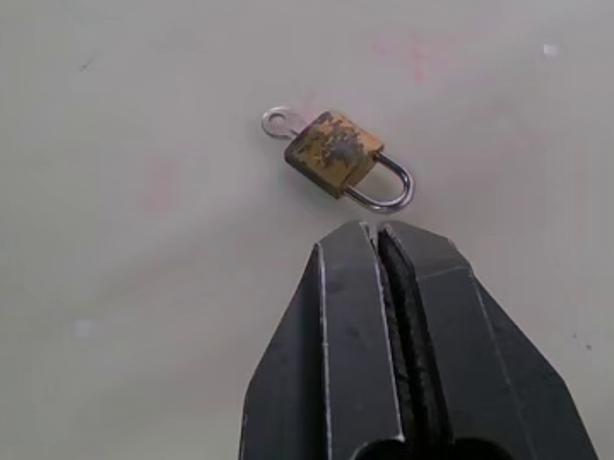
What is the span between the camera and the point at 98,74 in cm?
24.4

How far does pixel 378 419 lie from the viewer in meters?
0.06

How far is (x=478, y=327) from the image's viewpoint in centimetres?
7.0

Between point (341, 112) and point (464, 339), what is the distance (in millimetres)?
176

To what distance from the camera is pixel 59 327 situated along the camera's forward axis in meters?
0.19

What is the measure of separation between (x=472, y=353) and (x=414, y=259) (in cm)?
1.5

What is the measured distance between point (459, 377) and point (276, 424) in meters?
0.02

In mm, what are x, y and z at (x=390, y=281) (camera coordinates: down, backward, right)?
(6, -79, 10)

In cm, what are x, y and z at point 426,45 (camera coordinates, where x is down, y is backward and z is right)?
(-7.0, -25.3, 4.5)

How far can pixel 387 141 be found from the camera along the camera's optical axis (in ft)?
0.75

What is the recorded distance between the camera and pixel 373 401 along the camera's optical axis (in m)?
0.06

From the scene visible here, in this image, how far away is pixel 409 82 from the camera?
0.798 feet

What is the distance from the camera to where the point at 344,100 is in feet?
0.78

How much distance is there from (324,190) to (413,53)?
0.07 metres

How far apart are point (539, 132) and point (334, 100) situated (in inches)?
2.83

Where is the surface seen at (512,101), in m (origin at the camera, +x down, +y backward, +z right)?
(-0.046, -0.239, 0.073)

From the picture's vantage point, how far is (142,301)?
19.9cm
